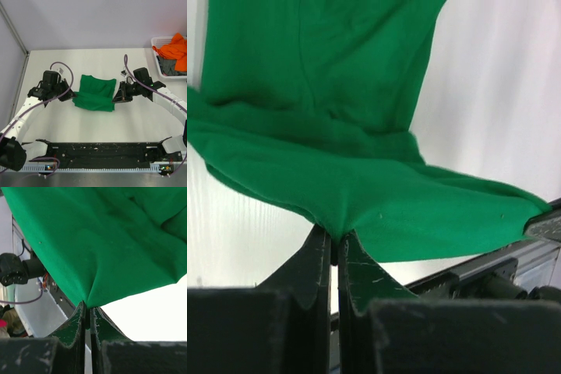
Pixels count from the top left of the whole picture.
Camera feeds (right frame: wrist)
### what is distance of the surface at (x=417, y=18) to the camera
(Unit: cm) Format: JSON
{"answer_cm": 33.4}

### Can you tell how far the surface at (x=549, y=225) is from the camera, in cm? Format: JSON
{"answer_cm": 27.7}

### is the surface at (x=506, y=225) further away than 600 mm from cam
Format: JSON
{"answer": false}

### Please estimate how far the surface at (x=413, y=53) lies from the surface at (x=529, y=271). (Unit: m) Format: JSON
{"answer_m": 0.590}

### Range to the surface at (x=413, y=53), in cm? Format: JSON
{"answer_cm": 34.7}

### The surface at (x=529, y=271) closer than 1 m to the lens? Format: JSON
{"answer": true}

